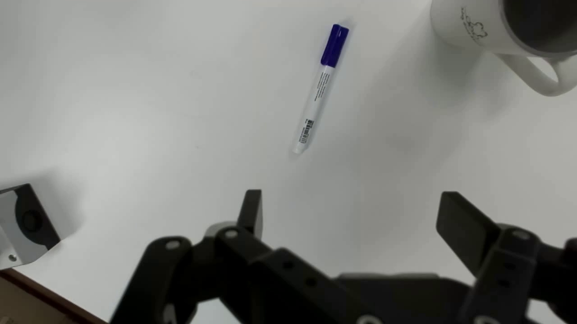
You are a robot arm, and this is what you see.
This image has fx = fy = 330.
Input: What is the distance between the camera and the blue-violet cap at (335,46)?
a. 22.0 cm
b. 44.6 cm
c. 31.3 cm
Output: c
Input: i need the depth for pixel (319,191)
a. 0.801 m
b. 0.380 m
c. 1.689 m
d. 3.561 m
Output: b
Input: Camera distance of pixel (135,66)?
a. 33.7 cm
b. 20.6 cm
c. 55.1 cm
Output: a
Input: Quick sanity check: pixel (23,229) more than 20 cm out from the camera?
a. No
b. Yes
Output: b
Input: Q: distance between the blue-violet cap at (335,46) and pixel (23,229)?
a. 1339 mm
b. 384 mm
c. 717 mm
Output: b
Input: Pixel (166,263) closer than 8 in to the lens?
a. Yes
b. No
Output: a
